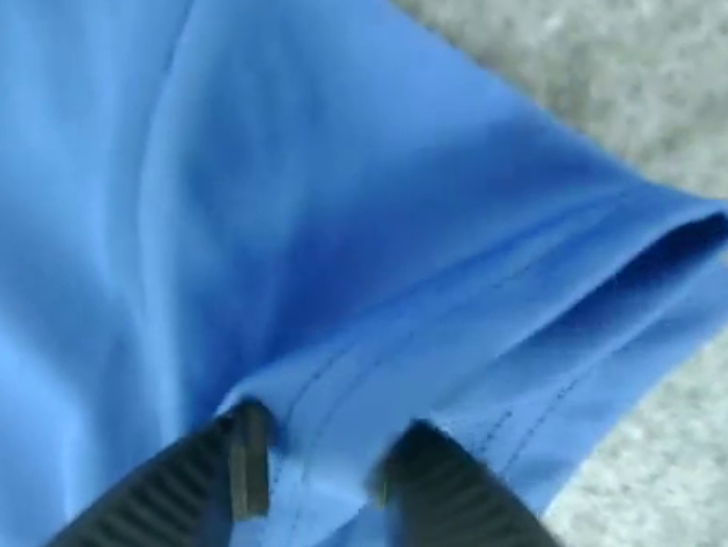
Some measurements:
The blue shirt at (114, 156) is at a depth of 5 inches.
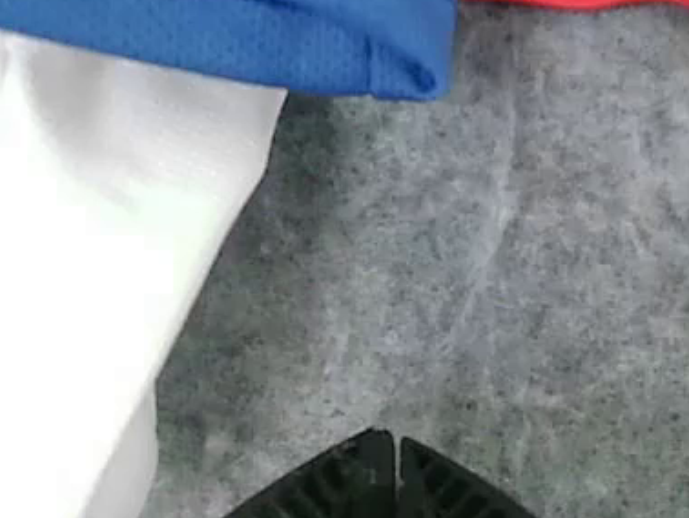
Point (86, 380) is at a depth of 4 inches.
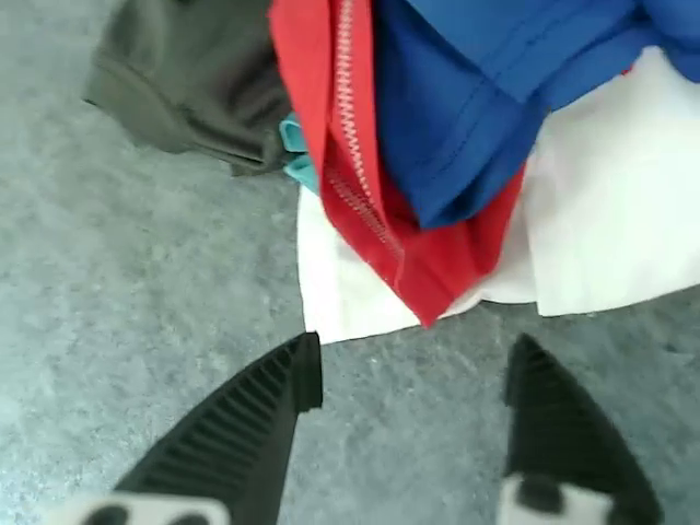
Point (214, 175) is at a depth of 10 inches.
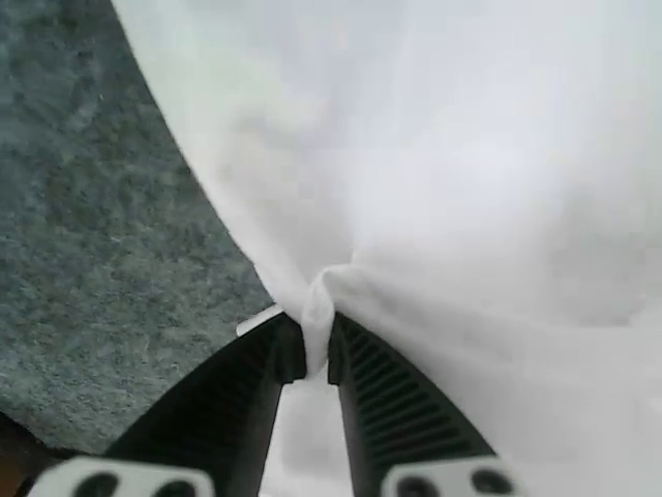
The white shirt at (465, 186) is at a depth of 4 inches.
